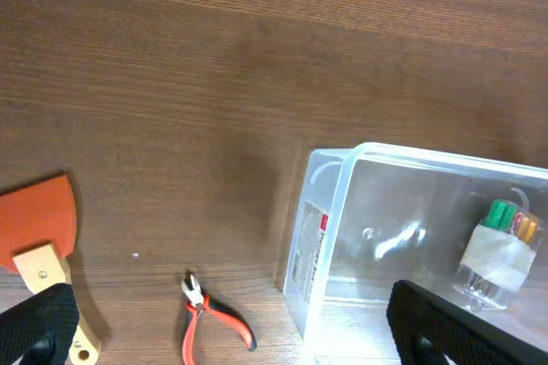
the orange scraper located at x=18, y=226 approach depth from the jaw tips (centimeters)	17.2
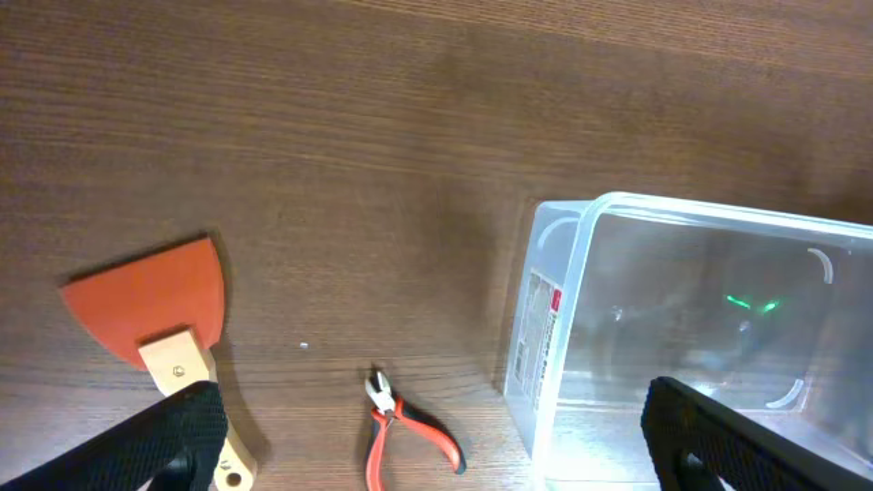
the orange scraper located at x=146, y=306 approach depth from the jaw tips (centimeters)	17.2
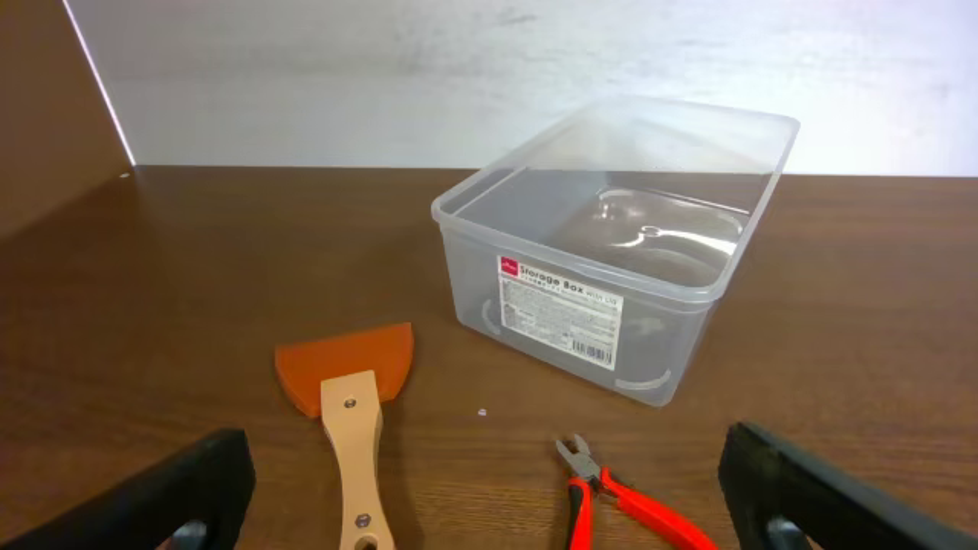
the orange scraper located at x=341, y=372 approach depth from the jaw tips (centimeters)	19.8
